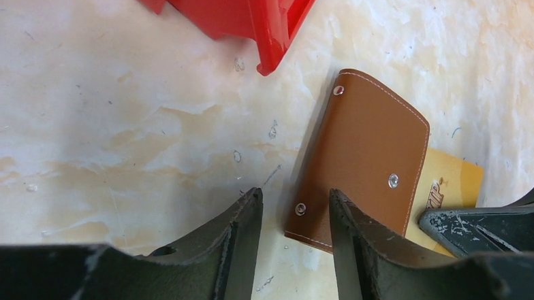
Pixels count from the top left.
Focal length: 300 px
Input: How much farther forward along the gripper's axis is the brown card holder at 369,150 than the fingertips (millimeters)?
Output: Around 32 millimeters
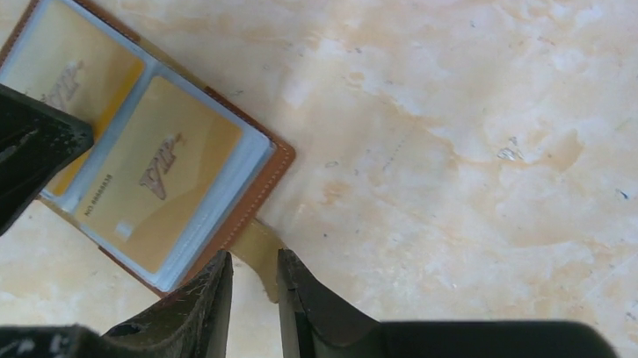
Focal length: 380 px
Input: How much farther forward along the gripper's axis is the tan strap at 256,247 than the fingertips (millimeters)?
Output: Around 32 millimeters
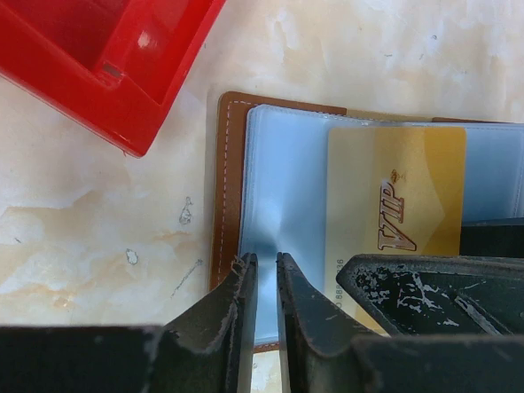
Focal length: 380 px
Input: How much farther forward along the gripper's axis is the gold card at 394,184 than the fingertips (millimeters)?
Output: Around 27 millimeters
